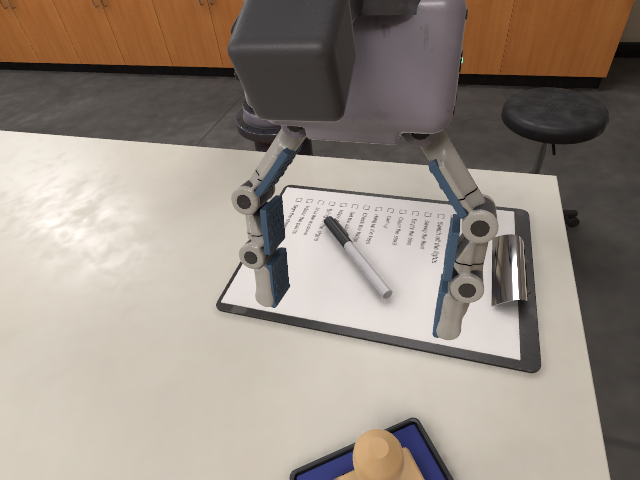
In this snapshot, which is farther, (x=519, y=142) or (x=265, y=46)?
(x=519, y=142)

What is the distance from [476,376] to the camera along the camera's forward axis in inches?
14.72

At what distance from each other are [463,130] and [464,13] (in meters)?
2.50

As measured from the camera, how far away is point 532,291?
0.43 metres

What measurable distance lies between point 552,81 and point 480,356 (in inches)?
114.93

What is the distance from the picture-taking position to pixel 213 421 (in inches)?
14.36

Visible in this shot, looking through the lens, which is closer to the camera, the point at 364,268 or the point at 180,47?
the point at 364,268

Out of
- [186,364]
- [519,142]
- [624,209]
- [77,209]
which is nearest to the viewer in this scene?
[186,364]

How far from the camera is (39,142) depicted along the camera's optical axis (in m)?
0.78

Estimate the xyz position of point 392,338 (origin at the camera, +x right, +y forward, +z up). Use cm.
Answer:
(6.9, 40.6, -9.4)

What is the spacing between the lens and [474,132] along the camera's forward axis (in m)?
2.43

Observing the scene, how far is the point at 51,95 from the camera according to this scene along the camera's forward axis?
3.40m

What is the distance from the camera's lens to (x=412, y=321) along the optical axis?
41.6 centimetres

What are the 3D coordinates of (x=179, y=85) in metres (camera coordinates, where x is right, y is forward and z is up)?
(-1.094, 3.319, 1.203)

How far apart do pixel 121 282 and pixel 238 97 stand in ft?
9.18

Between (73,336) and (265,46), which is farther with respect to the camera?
(73,336)

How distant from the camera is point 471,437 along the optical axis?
0.34 meters

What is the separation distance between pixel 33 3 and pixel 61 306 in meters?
3.94

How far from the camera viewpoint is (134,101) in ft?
10.39

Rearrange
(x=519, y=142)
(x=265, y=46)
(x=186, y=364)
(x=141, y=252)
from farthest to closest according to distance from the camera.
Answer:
(x=519, y=142)
(x=141, y=252)
(x=186, y=364)
(x=265, y=46)

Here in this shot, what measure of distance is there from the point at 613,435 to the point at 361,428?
1.21 meters

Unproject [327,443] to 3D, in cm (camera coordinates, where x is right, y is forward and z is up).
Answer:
(0.6, 34.3, -16.4)

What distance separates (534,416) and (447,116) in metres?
0.29
